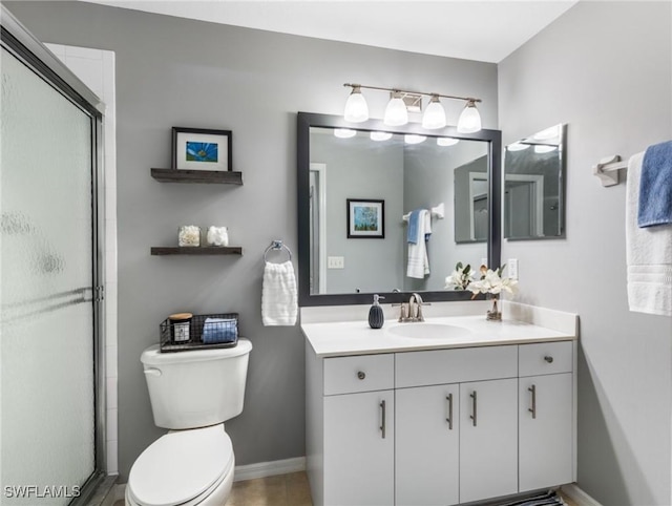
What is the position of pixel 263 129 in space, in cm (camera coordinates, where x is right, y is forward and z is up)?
(-38, 187, 65)

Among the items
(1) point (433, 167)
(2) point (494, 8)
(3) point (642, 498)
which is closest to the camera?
(3) point (642, 498)

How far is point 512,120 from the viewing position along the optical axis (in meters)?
2.09

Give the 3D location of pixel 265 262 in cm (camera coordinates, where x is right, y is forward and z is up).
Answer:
(-37, 187, -5)

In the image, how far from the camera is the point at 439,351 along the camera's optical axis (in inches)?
59.6

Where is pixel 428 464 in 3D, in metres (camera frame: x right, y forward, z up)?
(0.40, 1.51, -0.90)

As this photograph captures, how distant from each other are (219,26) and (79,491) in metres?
2.24

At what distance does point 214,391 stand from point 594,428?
5.68 ft

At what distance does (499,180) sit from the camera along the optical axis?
7.20ft

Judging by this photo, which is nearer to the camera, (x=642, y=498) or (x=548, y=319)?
(x=642, y=498)

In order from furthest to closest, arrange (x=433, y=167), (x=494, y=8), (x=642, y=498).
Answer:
(x=433, y=167) → (x=494, y=8) → (x=642, y=498)

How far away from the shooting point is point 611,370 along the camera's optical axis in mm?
1523

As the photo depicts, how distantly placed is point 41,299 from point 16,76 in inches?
29.5

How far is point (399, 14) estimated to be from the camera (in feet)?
5.78

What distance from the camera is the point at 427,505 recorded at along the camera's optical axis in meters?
1.52

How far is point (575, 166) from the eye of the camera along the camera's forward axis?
169cm

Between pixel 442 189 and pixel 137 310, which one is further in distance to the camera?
pixel 442 189

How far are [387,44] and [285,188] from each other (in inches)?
40.0

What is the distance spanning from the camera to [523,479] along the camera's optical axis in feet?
5.32

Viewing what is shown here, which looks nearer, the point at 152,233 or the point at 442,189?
the point at 152,233

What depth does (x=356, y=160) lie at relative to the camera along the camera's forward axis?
1980 mm

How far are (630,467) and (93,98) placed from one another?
9.04ft

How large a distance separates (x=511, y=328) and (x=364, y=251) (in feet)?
2.82
